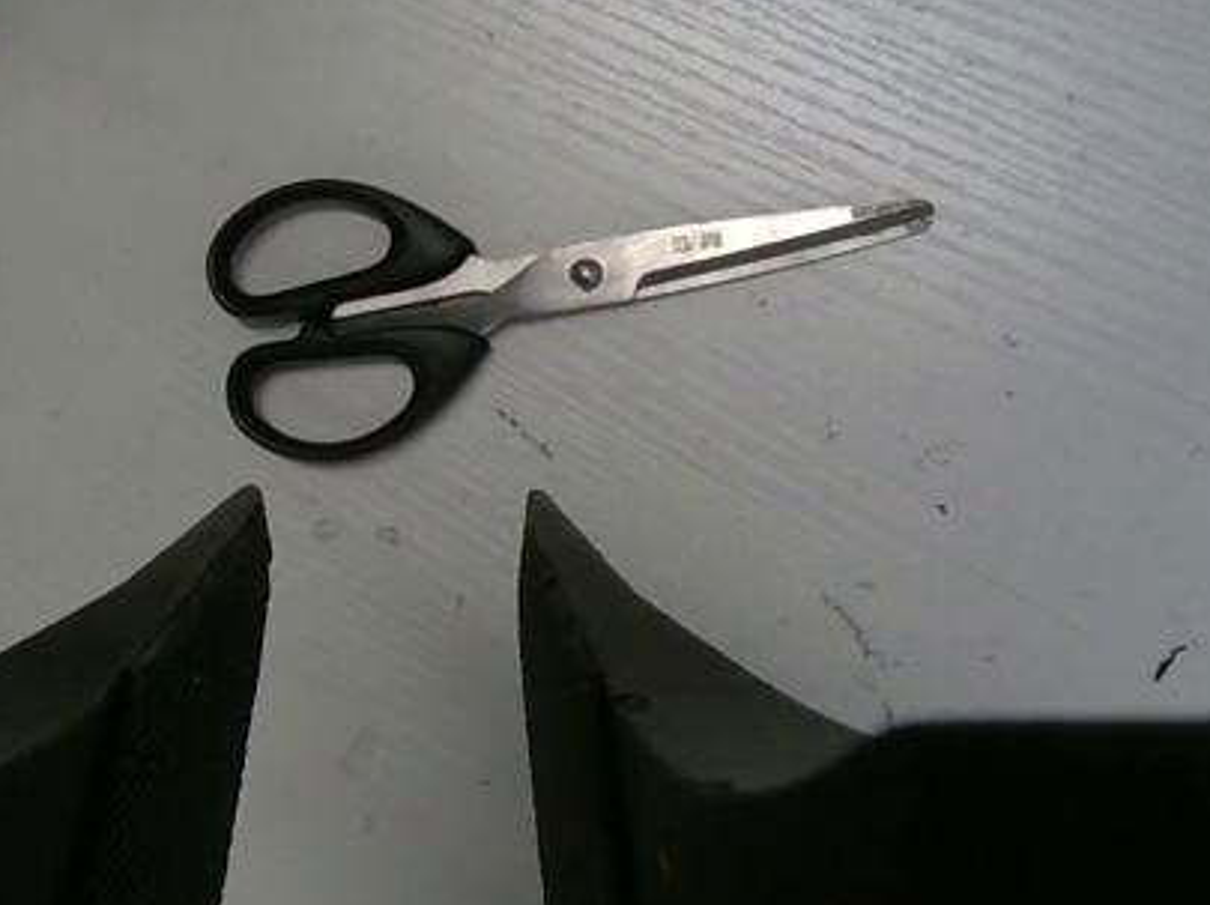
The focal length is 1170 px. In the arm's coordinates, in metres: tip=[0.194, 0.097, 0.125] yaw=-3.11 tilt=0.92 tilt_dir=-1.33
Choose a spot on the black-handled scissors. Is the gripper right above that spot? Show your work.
Black-handled scissors: at (503, 288)
Going straight down, the gripper lands at: (550, 463)
Gap right in the picture ≈ -0.010 m
Gap up in the picture ≈ 0.038 m
Picture right, in the arm's axes = (cos(yaw), sin(yaw)) = (cos(-3.11), sin(-3.11)) = (-1.000, -0.032)
Picture up, in the arm's axes = (-sin(yaw), cos(yaw)) = (0.032, -1.000)
Move = gap right × picture right + gap up × picture up = -0.010 × (-1.000, -0.032) + 0.038 × (0.032, -1.000) = (0.011, -0.038) m
Goal = tip + move = (0.194, 0.097) + (0.011, -0.038) = (0.205, 0.059) m
Distance to move = √(0.011² + (-0.038)²) = 0.040 m
Lined up (within 0.02 m)? 0.040 ≥ 0.02, so no
